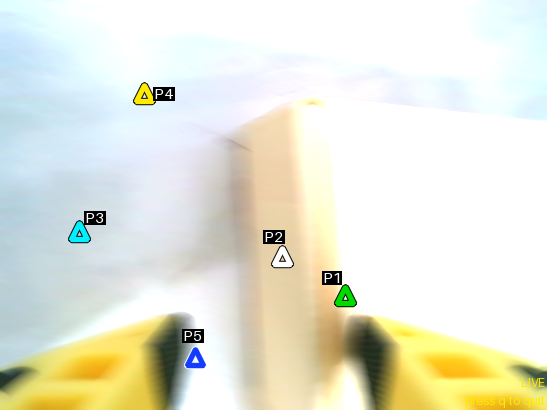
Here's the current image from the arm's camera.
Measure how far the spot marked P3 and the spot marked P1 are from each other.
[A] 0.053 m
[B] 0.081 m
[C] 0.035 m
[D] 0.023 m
B
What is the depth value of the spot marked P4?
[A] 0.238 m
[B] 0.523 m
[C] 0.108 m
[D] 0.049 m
C
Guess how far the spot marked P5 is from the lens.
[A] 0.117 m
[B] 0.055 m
A
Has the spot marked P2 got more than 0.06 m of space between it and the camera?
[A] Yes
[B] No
A
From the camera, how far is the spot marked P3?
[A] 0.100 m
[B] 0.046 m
A
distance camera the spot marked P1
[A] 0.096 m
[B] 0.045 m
A
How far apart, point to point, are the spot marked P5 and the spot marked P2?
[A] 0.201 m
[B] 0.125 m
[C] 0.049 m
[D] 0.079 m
C
